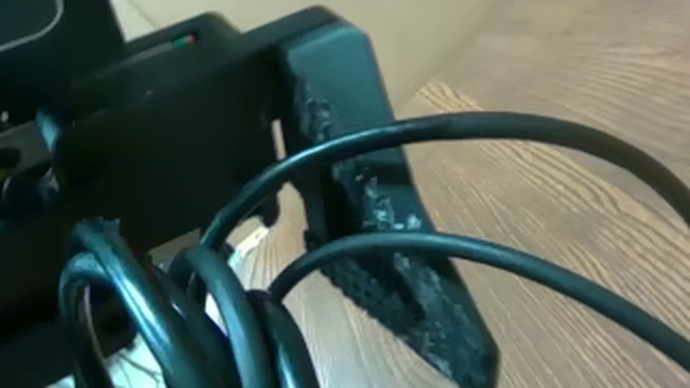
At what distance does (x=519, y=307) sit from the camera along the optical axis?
0.502 metres

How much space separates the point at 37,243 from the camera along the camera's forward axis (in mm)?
150

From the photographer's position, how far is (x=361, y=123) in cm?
14.8

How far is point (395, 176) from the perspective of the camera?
14.4 cm

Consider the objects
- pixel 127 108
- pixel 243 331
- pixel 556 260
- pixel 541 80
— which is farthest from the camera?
pixel 541 80

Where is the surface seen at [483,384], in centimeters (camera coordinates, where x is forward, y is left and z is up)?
(13.2, -2.6, -3.6)

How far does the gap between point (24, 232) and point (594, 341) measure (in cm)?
37.0

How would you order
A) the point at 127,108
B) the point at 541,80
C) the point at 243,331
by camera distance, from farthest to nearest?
the point at 541,80, the point at 127,108, the point at 243,331

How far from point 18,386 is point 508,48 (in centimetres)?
77.8

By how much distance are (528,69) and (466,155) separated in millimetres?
126

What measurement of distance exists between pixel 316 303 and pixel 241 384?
0.651 metres

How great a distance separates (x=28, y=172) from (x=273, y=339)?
0.281 ft

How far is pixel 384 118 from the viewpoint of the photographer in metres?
0.149

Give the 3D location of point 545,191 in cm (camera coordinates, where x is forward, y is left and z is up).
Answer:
(58.2, -16.3, 0.2)

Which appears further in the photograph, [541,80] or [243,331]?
[541,80]

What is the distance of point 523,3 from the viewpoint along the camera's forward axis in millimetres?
922

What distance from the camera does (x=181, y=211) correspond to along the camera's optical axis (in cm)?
16.2

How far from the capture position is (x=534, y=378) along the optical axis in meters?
0.444

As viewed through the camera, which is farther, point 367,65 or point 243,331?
point 367,65

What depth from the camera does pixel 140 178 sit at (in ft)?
0.499

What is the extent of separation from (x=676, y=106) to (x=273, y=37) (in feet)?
1.564

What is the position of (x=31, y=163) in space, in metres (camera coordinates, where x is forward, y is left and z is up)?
(0.144, 0.067, 0.006)
